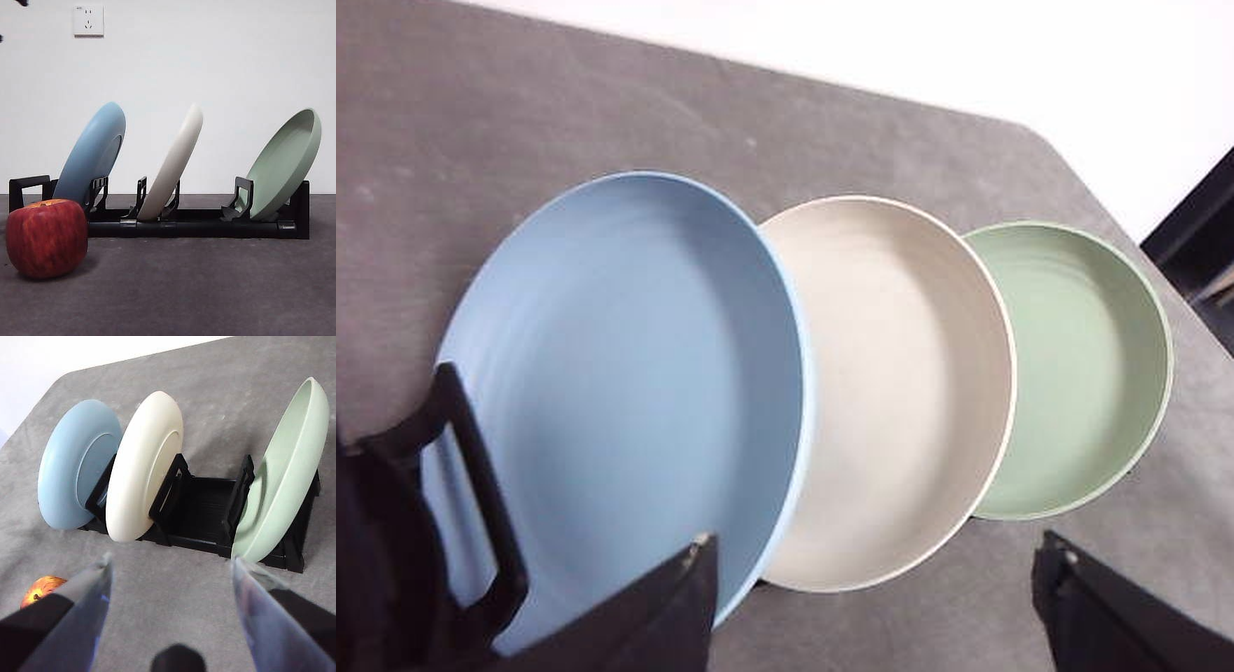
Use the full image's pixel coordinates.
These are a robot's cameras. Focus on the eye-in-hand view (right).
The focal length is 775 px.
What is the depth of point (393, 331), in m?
0.411
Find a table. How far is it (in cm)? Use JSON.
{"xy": [524, 113], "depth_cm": 57.3}
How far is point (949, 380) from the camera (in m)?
0.381
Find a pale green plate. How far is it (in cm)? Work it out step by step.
Position in the image: (1074, 360)
Edge pixels: (1067, 229), (1074, 508)
Span in the image = sqrt((1074 - 1067)**2 + (508 - 229)**2) = 279 px
True span ~ 18.5 cm
Distance = focal length * true span / span in the image = 775 * 18.5 / 279 = 51.4 cm
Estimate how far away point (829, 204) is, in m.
0.407
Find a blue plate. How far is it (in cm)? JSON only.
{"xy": [618, 392], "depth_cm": 34.6}
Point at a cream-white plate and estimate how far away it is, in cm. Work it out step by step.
Position in the image: (891, 385)
Edge pixels: (887, 200), (889, 578)
Span in the image = sqrt((889 - 887)**2 + (578 - 200)**2) = 378 px
True span ~ 18.7 cm
Distance = focal length * true span / span in the image = 775 * 18.7 / 378 = 38.3 cm
